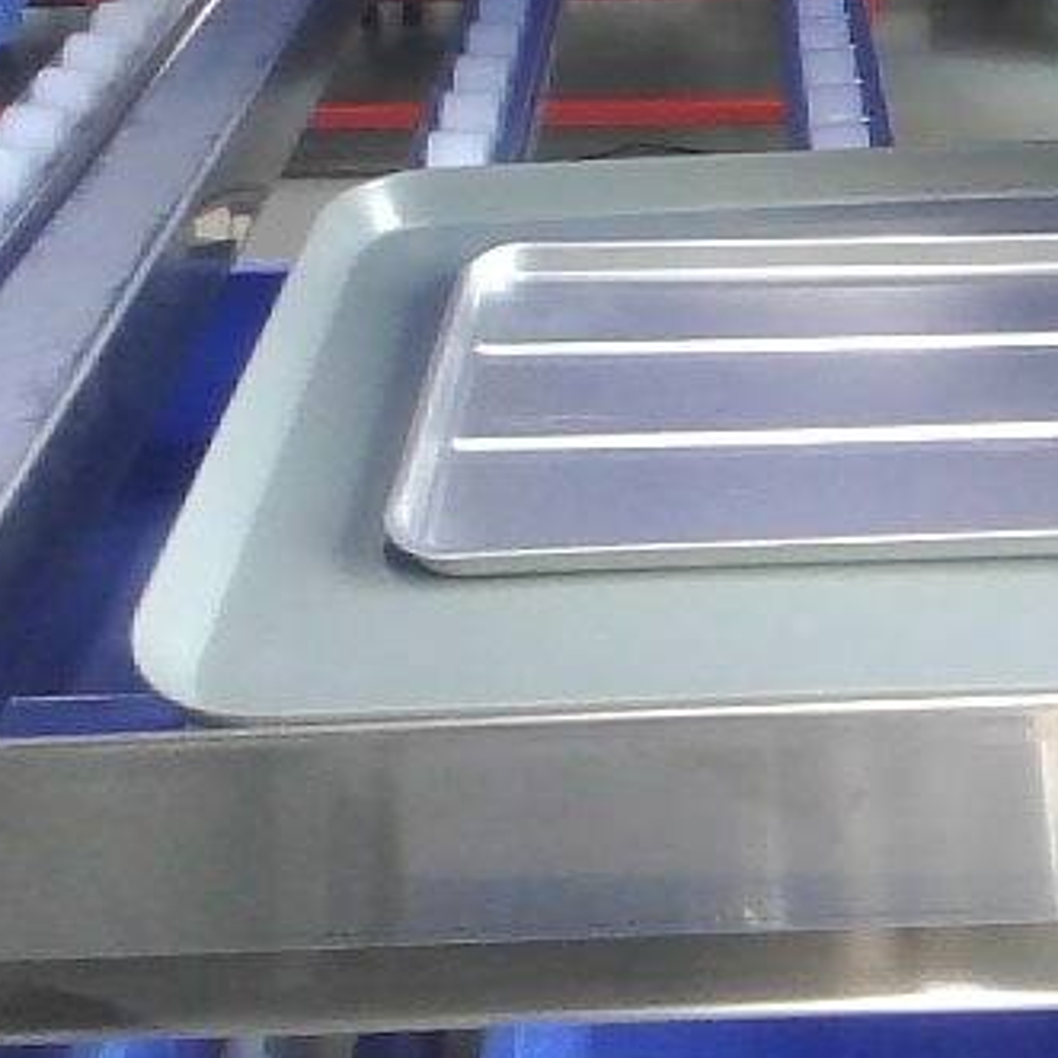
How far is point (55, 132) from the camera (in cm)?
62.1
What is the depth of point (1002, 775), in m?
0.322
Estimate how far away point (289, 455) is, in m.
0.413
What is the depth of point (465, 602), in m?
0.363
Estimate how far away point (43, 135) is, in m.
0.616
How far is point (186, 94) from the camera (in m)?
0.578
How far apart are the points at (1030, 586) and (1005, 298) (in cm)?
12.5
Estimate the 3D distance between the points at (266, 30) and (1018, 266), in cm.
32.7
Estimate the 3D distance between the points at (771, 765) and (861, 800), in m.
0.022
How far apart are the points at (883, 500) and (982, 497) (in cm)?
2.4
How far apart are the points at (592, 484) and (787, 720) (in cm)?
10.2
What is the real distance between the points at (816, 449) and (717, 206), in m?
0.145
